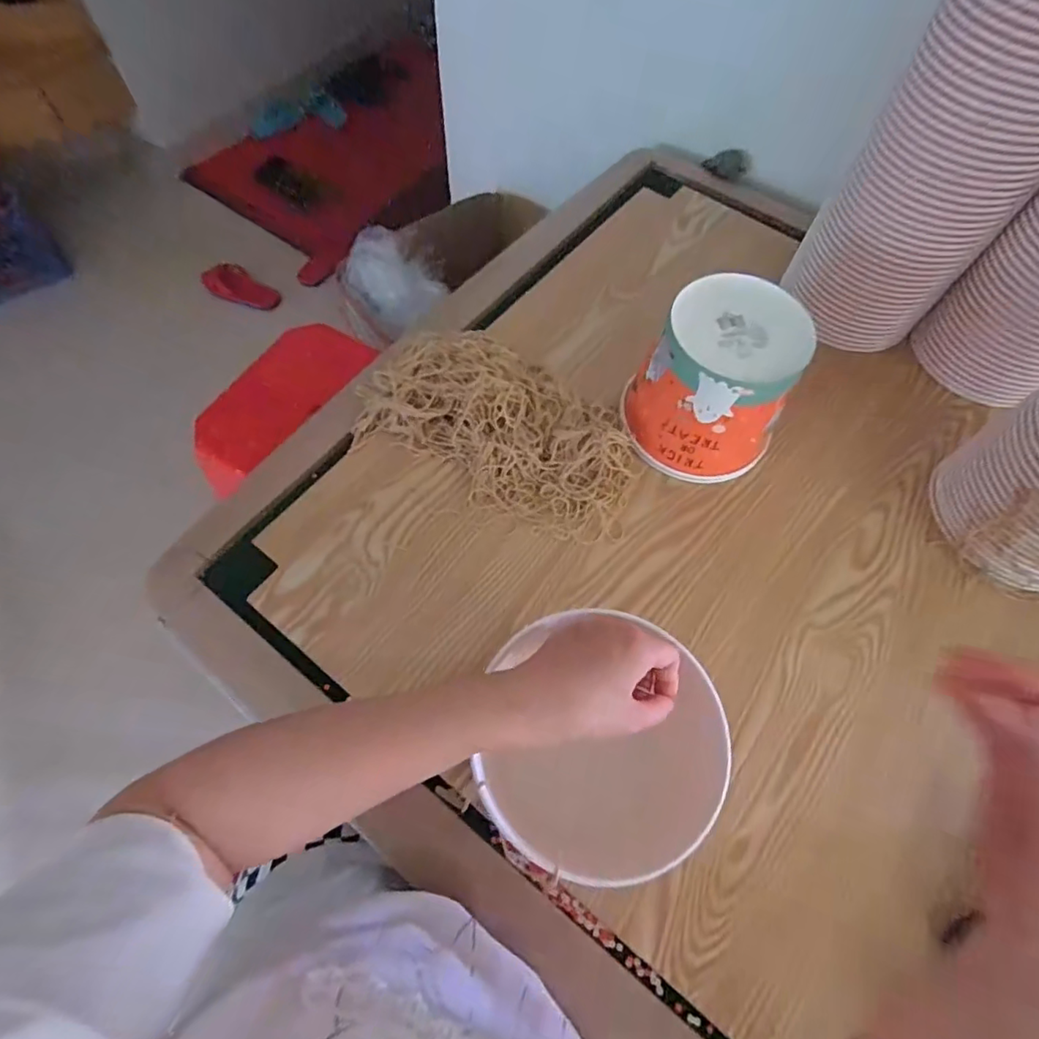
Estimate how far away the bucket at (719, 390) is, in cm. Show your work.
Edges: (767, 280), (667, 475)
True size ~ 21.4 cm
Apparent size = sqrt((767 - 667)**2 + (475 - 280)**2) = 219 px
Focal length ~ 560 px
Distance from the camera = focal length * true size / apparent size = 560 * 21.4 / 219 = 54.7 cm
